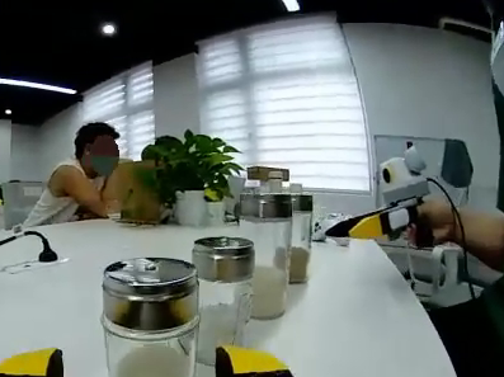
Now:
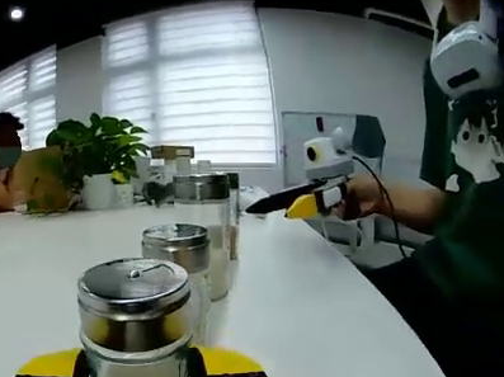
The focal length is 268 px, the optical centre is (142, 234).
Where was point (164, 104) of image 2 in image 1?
[259, 125]
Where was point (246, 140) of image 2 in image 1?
[340, 164]
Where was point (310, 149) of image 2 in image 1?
[385, 170]
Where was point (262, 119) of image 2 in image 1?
[354, 143]
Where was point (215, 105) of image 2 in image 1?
[309, 127]
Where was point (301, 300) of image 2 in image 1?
[353, 328]
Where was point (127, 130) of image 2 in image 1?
[220, 148]
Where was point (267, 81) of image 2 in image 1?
[358, 103]
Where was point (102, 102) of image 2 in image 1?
[199, 120]
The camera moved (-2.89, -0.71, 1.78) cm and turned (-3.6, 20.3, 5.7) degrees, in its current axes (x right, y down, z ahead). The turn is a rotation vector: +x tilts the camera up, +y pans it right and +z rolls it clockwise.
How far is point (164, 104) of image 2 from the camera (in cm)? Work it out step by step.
Match in image 1: (259, 125)
Lens distortion: too large to triangulate
Estimated depth ≈ 233.4 cm
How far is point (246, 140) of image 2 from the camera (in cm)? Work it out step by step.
Match in image 1: (340, 164)
Lens distortion: too large to triangulate
Estimated depth ≈ 212.8 cm
